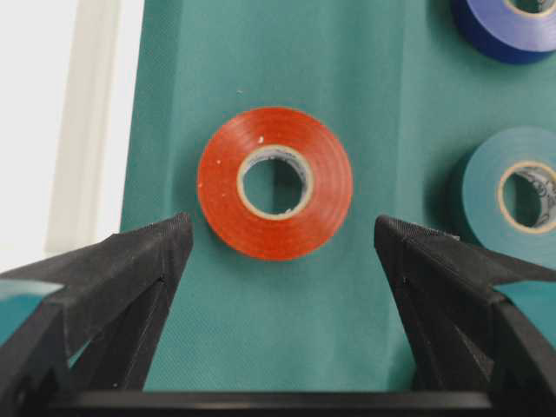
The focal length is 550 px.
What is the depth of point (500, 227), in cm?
27.2
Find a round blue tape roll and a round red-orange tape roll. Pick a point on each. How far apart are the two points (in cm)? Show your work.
Round blue tape roll: at (510, 35), depth ≈ 29.1 cm
Round red-orange tape roll: at (259, 135), depth ≈ 26.7 cm
Gap in the image plane ≈ 14.4 cm
Depth gap = 29.1 − 26.7 = 2.4 cm
Distance = √(gap in the image plane² + depth gap²) = √(14.4² + 2.4²) = 14.6 cm
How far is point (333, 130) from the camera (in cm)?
29.0
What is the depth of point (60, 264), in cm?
11.4
